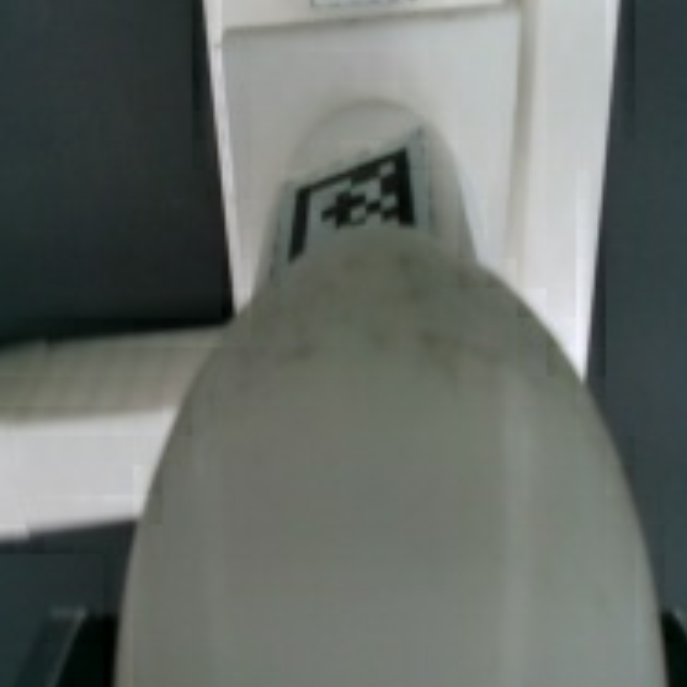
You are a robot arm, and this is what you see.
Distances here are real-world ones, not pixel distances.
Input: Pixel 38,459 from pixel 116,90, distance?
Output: About 6.7 cm
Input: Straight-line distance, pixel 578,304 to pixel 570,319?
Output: About 0.3 cm
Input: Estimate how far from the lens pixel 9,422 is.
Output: About 17.7 cm
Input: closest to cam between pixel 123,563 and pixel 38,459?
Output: Pixel 38,459
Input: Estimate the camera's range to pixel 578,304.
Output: About 16.9 cm
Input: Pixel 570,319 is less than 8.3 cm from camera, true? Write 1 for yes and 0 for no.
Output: 0
